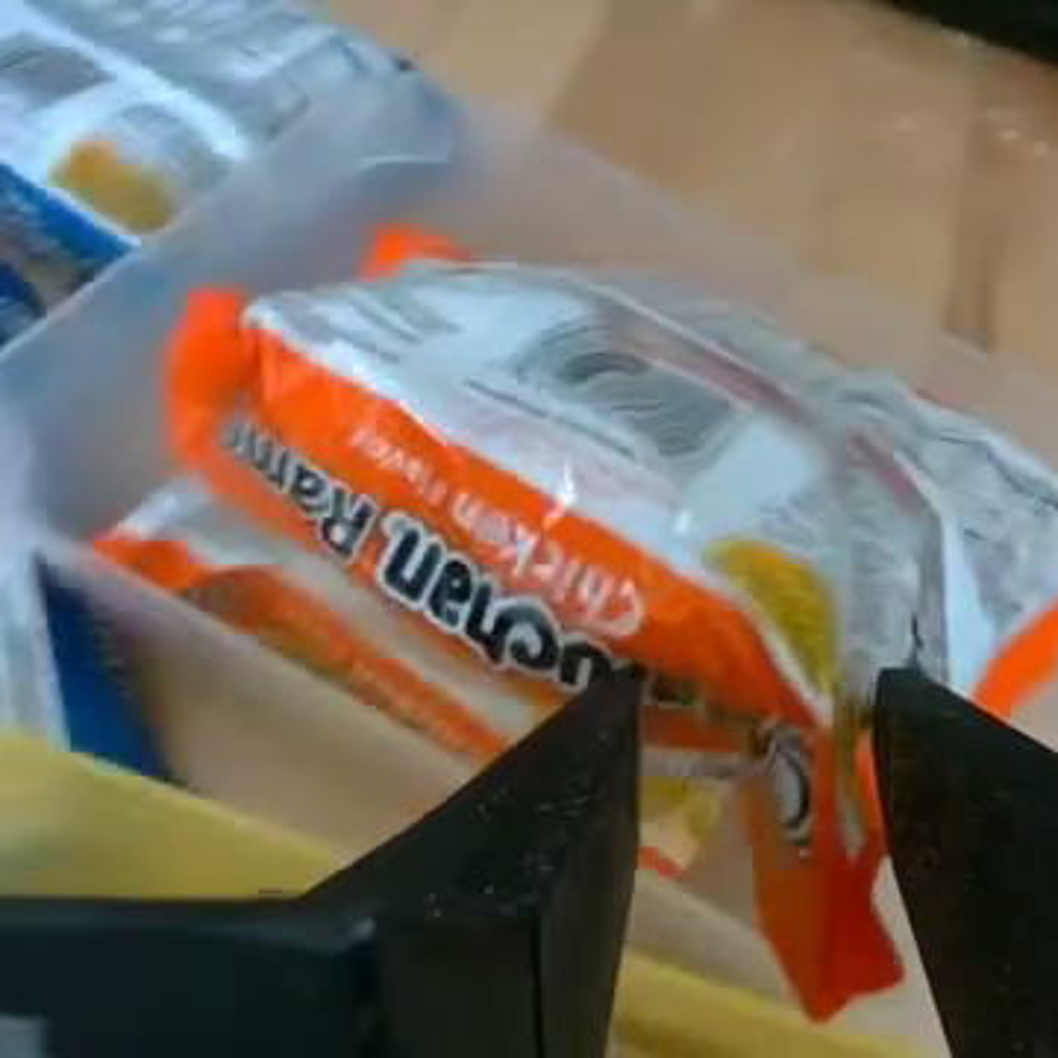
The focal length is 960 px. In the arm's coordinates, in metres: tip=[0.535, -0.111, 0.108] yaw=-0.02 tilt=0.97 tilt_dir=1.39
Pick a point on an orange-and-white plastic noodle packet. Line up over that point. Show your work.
Orange-and-white plastic noodle packet: pixel (633, 574)
Where the gripper would land: (754, 705)
Offset right in the image: about -0.015 m
Offset up in the image: about 0.013 m
Image right, in the arm's axes = (cos(yaw), sin(yaw)) = (cos(-0.02), sin(-0.02)) = (1.000, -0.020)
Image up, in the arm's axes = (-sin(yaw), cos(yaw)) = (0.020, 1.000)
Move = offset right * image right + offset up * image up = -0.015 * (1.000, -0.020) + 0.013 * (0.020, 1.000) = (-0.015, 0.013) m
Target = tip + move = (0.535, -0.111) + (-0.015, 0.013) = (0.520, -0.098) m
Distance to move = sqrt((-0.015)^2 + 0.013^2) = 0.01985 m
Lined up before moving (within 0.02 m)? 0.01985 < 0.02, so yes
